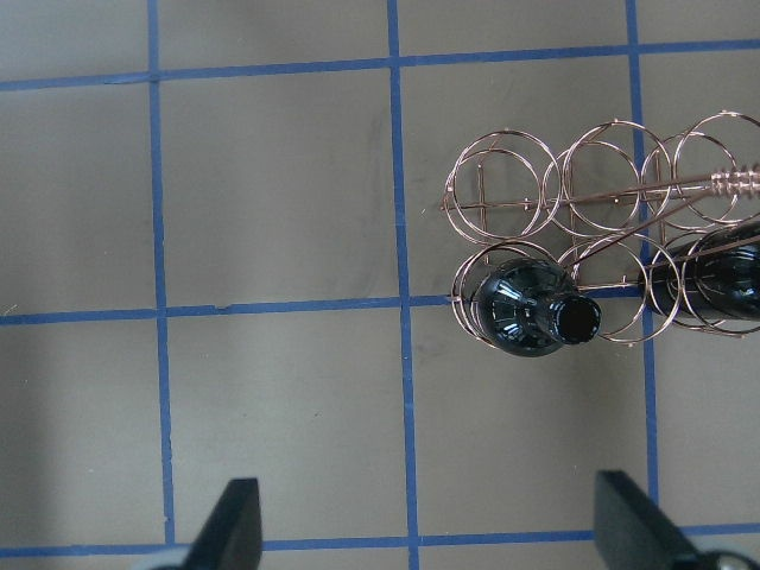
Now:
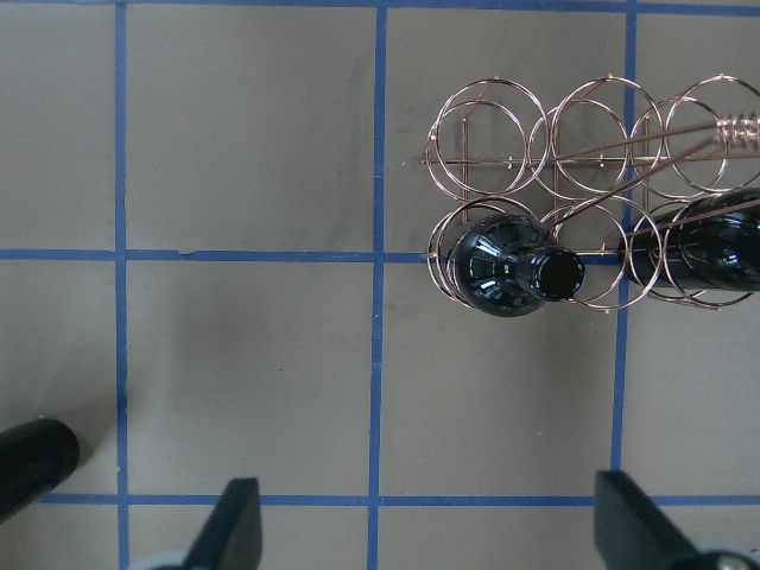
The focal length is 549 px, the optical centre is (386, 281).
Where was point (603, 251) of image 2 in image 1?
[624, 283]
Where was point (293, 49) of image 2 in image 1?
[314, 112]
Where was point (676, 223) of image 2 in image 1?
[691, 256]
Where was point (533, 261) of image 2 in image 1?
[551, 307]
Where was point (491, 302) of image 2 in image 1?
[514, 343]
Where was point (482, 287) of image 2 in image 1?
[505, 330]
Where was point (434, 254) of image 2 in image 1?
[457, 298]
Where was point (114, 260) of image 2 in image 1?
[156, 318]
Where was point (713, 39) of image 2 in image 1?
[715, 74]
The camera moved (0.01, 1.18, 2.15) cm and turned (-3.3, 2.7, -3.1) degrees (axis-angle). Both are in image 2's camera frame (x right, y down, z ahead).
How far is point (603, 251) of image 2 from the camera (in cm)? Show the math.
Same point in image 1: (624, 283)
Lens distortion: small
With the camera's turn undone = (624, 283) rotated by (3.3, -2.7, 3.1) degrees = (594, 264)
Disparity in y = 264 − 251 = 13 px
Pixels from centre = 264 − 281 = -17 px
Depth = (focal length × move down − pixels from centre × move ahead) ÷ disparity = (549 × 1.18 − (-17) × 2.15) ÷ 13 = (647.82 − (-36.55)) ÷ 13 = 684.37 ÷ 13 = 52.6 cm
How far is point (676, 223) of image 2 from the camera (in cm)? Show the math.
Same point in image 1: (691, 256)
Lens distortion: small
With the camera's turn undone = (691, 256) rotated by (3.3, -2.7, 3.1) degrees = (661, 241)
Disparity in y = 241 − 223 = 18 px
Pixels from centre = 241 − 281 = -40 px
Depth = (focal length × move down − pixels from centre × move ahead) ÷ disparity = (549 × 1.18 − (-40) × 2.15) ÷ 18 = (647.82 − (-86)) ÷ 18 = 733.82 ÷ 18 = 40.8 cm
